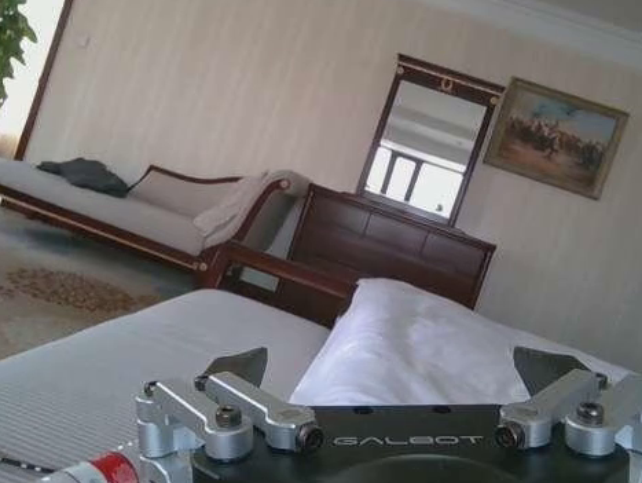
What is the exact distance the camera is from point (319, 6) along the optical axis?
12.041 ft

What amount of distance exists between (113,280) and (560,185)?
2.79 m

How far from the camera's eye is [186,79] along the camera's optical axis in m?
3.81

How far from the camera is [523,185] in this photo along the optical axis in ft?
11.53

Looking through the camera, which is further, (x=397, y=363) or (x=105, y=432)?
(x=397, y=363)

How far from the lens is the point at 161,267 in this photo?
360.9 centimetres

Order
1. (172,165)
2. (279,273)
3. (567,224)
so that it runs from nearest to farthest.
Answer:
(279,273), (567,224), (172,165)

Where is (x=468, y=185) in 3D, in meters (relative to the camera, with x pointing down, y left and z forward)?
(-0.374, -0.978, 3.534)

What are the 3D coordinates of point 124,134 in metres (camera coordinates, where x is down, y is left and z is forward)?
(-0.747, 1.360, 3.868)

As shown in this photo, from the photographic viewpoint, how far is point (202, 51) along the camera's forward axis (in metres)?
3.79

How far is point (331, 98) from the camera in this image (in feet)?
12.06

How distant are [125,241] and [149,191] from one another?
67.1 cm

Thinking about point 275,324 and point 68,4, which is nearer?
point 275,324

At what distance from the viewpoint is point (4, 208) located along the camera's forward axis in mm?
3888

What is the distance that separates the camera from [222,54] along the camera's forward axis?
148.37 inches

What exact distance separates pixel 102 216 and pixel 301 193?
1126mm

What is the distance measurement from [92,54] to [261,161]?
4.657 feet

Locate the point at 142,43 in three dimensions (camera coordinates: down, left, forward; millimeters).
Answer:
(-1376, 1235, 3839)

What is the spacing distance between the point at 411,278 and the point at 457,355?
222.0cm

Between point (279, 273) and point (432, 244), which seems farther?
point (432, 244)

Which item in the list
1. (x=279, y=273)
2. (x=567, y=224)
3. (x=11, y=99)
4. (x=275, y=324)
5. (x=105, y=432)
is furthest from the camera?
(x=11, y=99)

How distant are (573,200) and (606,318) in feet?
2.67

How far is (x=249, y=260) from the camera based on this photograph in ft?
5.78
